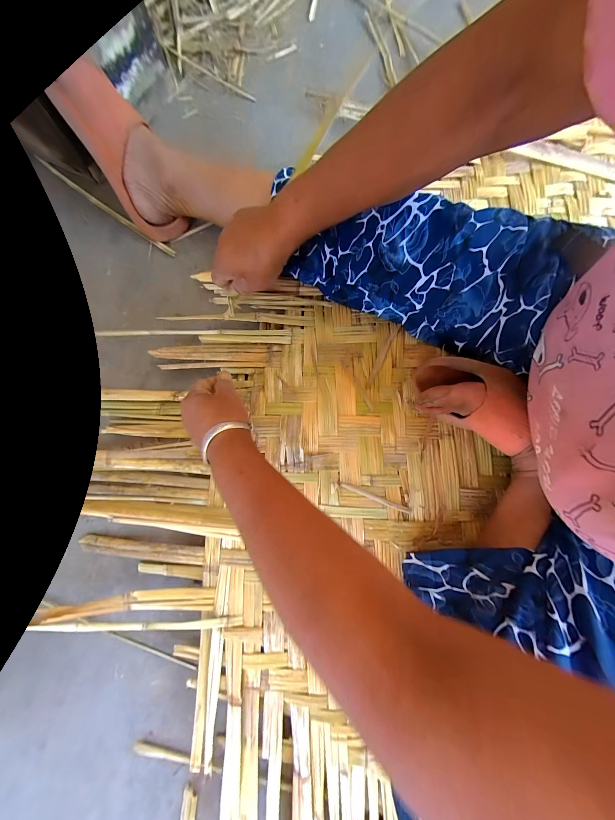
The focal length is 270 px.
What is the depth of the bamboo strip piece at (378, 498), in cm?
34.3
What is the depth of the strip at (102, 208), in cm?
46.5
